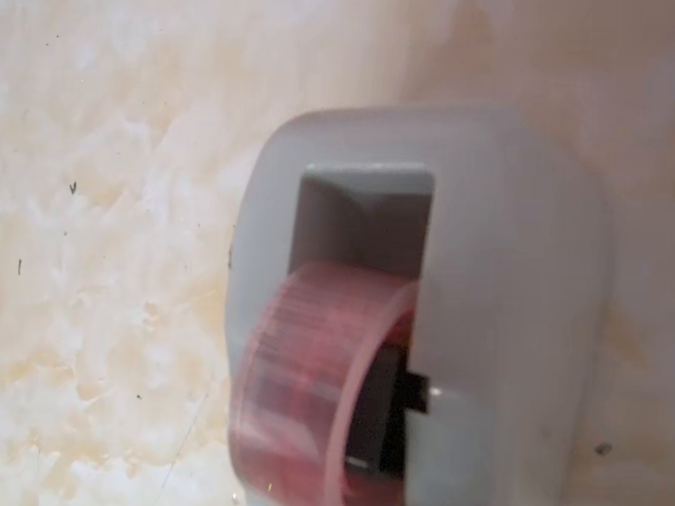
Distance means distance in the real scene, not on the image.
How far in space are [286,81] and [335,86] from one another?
1.7 cm

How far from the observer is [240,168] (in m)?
0.17

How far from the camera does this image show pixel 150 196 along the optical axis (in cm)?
18.4

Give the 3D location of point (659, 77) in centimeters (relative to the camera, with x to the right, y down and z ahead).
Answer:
(6.0, -3.1, 12.4)

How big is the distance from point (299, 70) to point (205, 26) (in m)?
0.04

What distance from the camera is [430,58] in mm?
145

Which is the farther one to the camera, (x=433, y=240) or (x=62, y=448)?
(x=62, y=448)

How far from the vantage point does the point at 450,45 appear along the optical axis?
0.14 m

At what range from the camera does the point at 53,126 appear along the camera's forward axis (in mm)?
215

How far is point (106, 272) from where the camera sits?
0.19 m

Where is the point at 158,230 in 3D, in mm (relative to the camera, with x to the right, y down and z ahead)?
(-64, -8, 180)

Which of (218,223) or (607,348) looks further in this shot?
(218,223)

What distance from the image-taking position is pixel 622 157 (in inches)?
4.89

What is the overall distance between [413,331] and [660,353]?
0.06 metres

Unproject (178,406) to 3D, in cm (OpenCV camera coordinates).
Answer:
(-5.4, 4.8, 16.7)

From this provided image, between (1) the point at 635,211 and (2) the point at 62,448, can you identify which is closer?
(1) the point at 635,211

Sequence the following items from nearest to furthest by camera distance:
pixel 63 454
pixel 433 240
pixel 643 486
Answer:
pixel 433 240, pixel 643 486, pixel 63 454

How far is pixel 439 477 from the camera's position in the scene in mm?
85

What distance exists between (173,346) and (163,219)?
0.04 m

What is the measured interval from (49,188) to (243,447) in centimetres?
17.6

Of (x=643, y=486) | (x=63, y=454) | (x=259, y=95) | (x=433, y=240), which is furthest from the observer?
(x=63, y=454)

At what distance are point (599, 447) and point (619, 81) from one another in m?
0.07

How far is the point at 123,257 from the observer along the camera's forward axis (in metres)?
0.19
